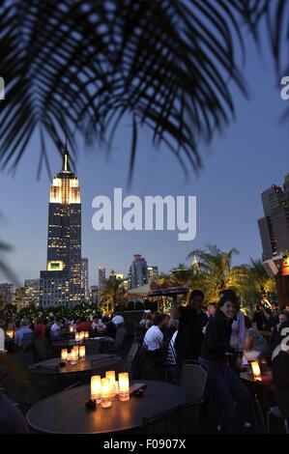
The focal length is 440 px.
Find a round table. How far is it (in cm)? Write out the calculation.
Location: (101, 419)
Edge pixels: (28, 421), (183, 400)
Size in the image = √((183 − 28)² + (421 − 400)²) = 156 px
Real size ≈ 121.0 cm
Depth = focal length × real size / size in the image = 440 × 121.0 / 156 = 341.3 cm
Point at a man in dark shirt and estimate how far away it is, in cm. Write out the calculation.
Location: (189, 326)
Edge pixels: (181, 366), (194, 290)
Size in the image = √((194 − 181)² + (366 − 290)²) = 77 px
Real size ≈ 86.9 cm
Depth = focal length × real size / size in the image = 440 × 86.9 / 77 = 496.6 cm
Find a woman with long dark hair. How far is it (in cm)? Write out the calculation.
Location: (221, 369)
Edge pixels: (223, 292), (232, 432)
Size in the image = √((232 − 223)² + (432 − 292)²) = 140 px
Real size ≈ 129.1 cm
Depth = focal length × real size / size in the image = 440 × 129.1 / 140 = 405.7 cm
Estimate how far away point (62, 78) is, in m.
1.57
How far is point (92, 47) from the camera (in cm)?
155.4
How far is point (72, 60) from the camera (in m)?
1.56
